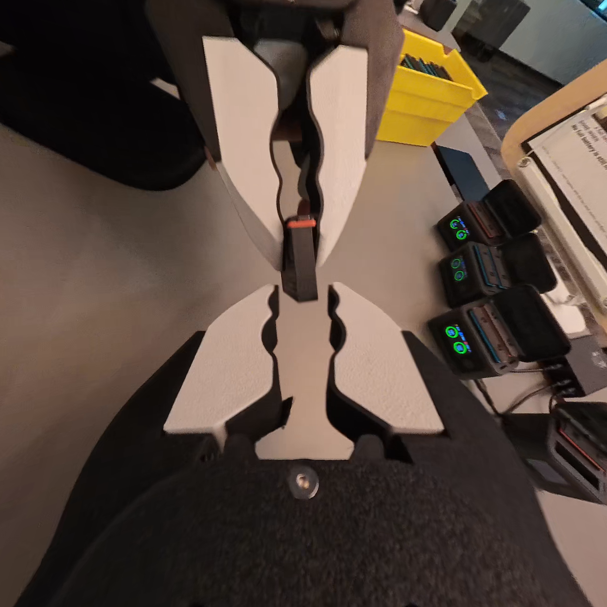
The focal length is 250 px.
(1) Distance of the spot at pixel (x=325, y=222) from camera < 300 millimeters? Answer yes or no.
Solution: Yes
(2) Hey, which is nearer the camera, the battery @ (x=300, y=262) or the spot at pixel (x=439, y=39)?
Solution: The battery @ (x=300, y=262)
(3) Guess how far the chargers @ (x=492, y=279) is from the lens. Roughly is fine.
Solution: 292 millimeters
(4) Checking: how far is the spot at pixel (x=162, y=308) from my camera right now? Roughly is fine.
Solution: 212 millimeters
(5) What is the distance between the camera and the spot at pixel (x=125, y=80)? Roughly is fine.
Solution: 261 millimeters
